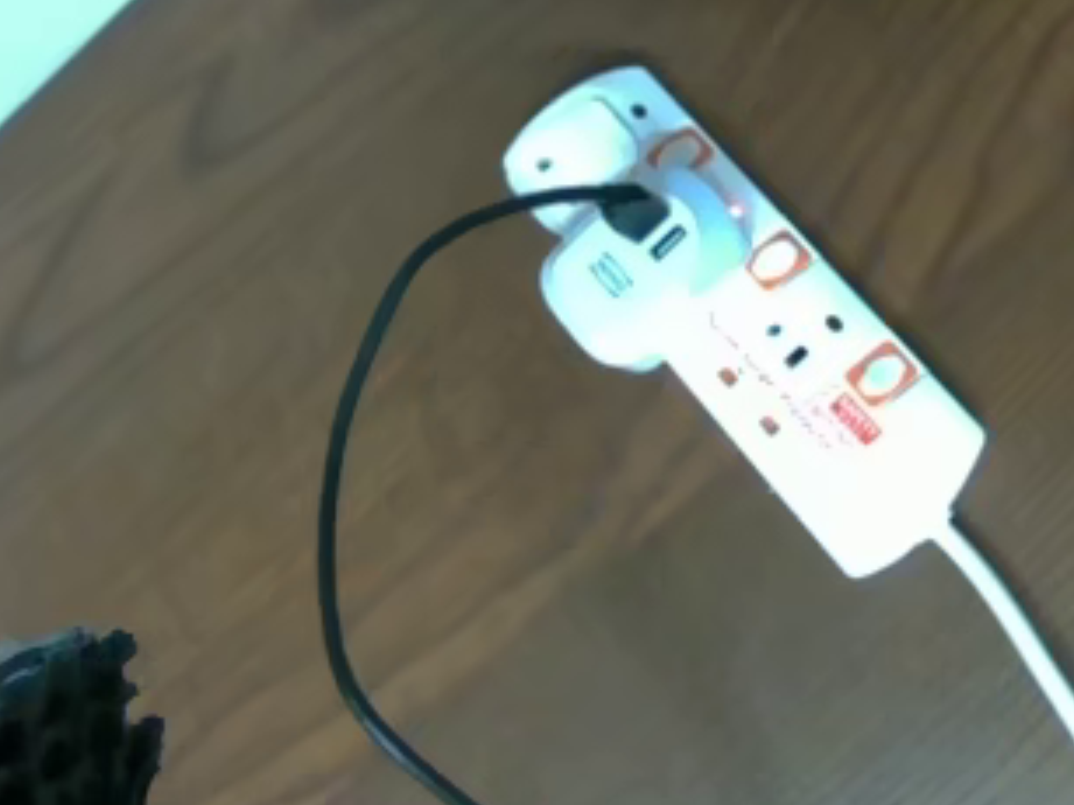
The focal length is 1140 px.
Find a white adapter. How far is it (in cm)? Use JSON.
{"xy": [697, 285], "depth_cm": 37.8}
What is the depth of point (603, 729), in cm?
40.9
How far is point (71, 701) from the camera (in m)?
0.08
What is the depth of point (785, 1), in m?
0.45
